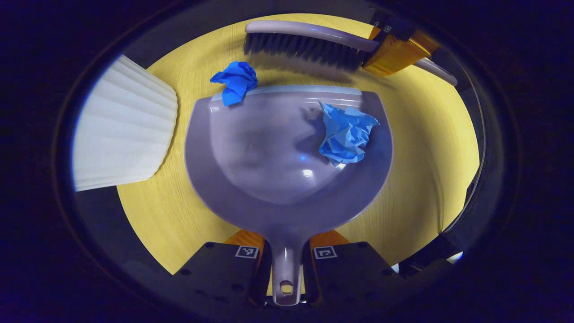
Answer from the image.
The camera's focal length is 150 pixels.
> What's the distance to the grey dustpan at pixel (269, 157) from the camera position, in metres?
0.144 metres.
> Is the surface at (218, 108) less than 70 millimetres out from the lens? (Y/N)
N.
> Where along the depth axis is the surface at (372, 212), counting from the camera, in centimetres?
14.7 centimetres.
